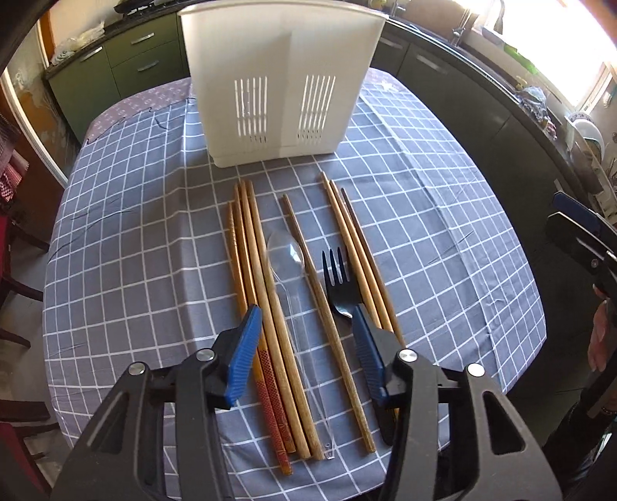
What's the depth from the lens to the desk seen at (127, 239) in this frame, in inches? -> Approximately 6.8 in.
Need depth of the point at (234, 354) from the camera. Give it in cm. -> The depth is 7.8 cm.
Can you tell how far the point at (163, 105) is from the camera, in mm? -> About 257 mm from the camera.
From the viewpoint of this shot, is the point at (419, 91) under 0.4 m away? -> nope
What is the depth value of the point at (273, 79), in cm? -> 13.8 cm.
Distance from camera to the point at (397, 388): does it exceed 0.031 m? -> yep
